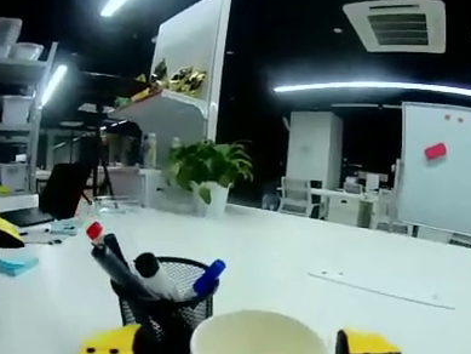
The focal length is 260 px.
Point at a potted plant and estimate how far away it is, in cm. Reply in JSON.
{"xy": [204, 166], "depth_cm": 92.5}
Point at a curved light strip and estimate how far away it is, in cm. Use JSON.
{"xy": [309, 86], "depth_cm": 392.1}
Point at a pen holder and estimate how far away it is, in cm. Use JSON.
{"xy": [168, 323], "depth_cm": 16.0}
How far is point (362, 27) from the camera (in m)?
1.80
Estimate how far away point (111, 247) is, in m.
0.16
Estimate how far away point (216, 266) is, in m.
0.18
